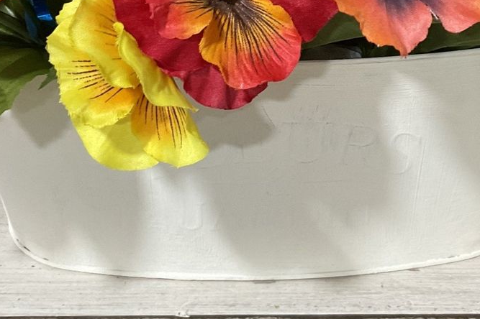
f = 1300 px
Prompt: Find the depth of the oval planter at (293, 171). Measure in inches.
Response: The oval planter at (293, 171) sits about 22.6 in away.

